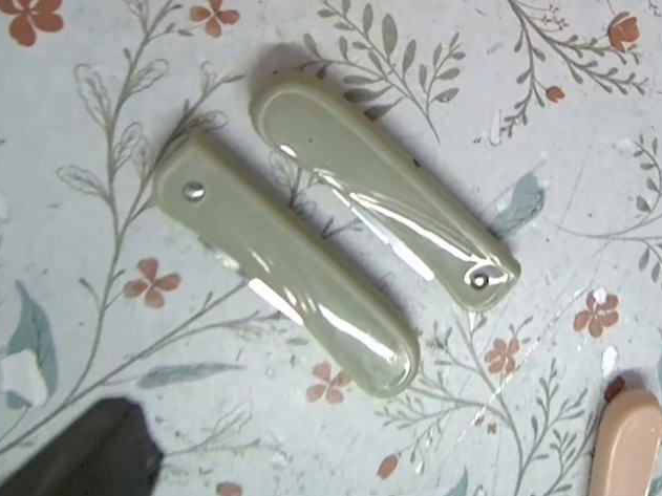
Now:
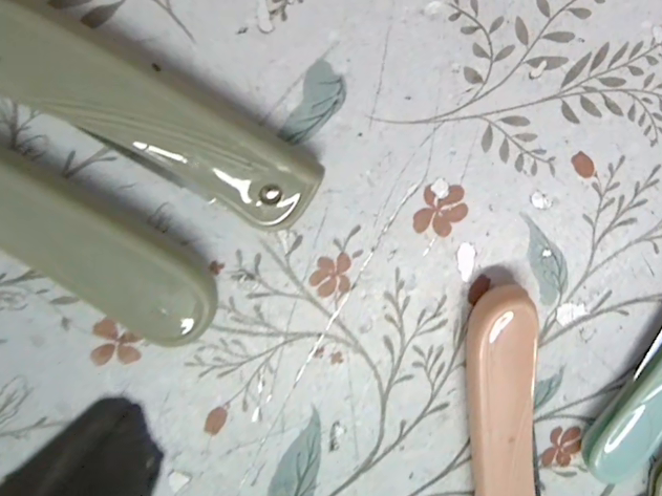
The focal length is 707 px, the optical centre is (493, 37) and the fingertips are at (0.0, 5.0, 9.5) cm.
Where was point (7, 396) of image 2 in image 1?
[236, 416]
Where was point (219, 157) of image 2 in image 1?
[448, 244]
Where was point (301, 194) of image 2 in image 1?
[504, 284]
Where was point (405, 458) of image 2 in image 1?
out of view
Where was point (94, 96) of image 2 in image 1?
[369, 180]
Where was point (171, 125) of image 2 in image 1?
[418, 212]
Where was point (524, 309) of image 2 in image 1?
[652, 413]
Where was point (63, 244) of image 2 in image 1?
[316, 295]
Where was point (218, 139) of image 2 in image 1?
[450, 229]
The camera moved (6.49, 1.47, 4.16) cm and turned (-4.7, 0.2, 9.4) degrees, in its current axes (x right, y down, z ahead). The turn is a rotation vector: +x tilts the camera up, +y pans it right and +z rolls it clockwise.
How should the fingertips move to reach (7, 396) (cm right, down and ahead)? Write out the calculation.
In image 1: (236, 416)
Lens distortion: small
Corrected for the turn = (236, 416) rotated by (4.7, -0.2, -9.4) degrees = (302, 380)
Disparity in x = 302 - 7 = 295 px
Pixels from centre = 302 - 493 = -191 px
Depth = (focal length · move right - pixels from centre · move ahead) / disparity = (707 · 6.49 - (-191) · 4.16) / 295 = (4588.43 - (-794.56)) / 295 = 5382.99 / 295 = 18.2 cm
Right of the camera ≈ -12.5 cm
Down from the camera ≈ 8.7 cm
Offset = (right, down, depth) - fingertips = (-12.5, 8.7, 18.2) - (0.0, 5.0, 9.5) = (-12.5, 3.7, 8.7) cm
Would the fingertips close on that exact spot? no
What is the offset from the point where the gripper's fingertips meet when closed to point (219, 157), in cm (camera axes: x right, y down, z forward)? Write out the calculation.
In image 1: (448, 244)
Lens distortion: small
Corrected for the turn = (448, 244) rotated by (4.7, -0.2, -9.4) degrees = (476, 187)
Disparity in x = 476 - 219 = 257 px
Pixels from centre = 476 - 493 = -17 px
Depth = (focal length · move right - pixels from centre · move ahead) / disparity = (707 · 6.49 - (-17) · 4.16) / 257 = (4588.43 - (-70.72)) / 257 = 4659.15 / 257 = 18.1 cm
Right of the camera ≈ -7.0 cm
Down from the camera ≈ 2.9 cm
Offset = (right, down, depth) - fingertips = (-7.0, 2.9, 18.1) - (0.0, 5.0, 9.5) = (-7.0, -2.1, 8.6) cm
Would the fingertips close on that exact spot? no
